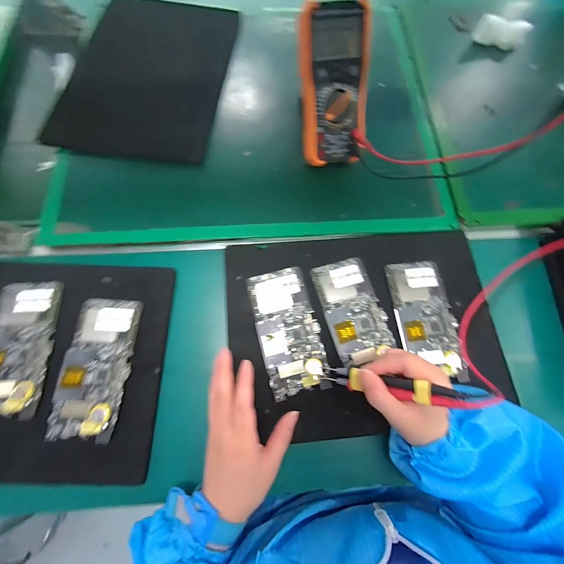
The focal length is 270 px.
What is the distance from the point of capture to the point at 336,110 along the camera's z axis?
1.169ft

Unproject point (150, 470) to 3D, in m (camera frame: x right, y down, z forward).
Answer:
(-0.147, 0.213, 0.302)

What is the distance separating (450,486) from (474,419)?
6.5cm

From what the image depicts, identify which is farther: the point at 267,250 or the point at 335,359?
the point at 267,250

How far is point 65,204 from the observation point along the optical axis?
36.9 centimetres

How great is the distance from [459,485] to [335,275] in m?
0.243

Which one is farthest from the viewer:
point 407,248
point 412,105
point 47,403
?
point 412,105

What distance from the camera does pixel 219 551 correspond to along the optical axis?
248mm

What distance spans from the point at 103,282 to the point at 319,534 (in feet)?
1.218

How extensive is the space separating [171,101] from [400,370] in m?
0.500

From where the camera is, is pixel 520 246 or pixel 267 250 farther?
pixel 520 246

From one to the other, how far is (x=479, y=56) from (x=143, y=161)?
26.39 inches

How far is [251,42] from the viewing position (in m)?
0.484

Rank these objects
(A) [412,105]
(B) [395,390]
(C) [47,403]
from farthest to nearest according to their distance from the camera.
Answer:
(A) [412,105]
(C) [47,403]
(B) [395,390]

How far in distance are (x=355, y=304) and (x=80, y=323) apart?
347 mm

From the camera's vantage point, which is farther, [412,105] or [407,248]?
[412,105]

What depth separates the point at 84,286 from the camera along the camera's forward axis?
34.2 centimetres

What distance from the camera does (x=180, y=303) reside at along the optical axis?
0.358m

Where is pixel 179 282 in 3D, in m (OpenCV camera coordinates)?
(-0.139, 0.001, 0.364)

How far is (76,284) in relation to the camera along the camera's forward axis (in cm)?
34.2

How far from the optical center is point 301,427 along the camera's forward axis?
0.311m

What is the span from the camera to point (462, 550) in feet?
0.756

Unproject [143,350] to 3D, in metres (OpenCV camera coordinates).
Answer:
(-0.169, 0.084, 0.328)
